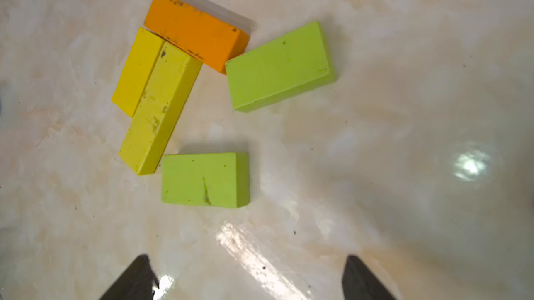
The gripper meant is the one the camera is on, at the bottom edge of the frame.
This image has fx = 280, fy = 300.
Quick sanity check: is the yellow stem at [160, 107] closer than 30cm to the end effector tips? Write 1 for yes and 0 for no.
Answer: 1
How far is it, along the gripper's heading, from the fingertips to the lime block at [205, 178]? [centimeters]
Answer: 7.6
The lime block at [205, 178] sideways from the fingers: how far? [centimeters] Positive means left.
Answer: 3.1
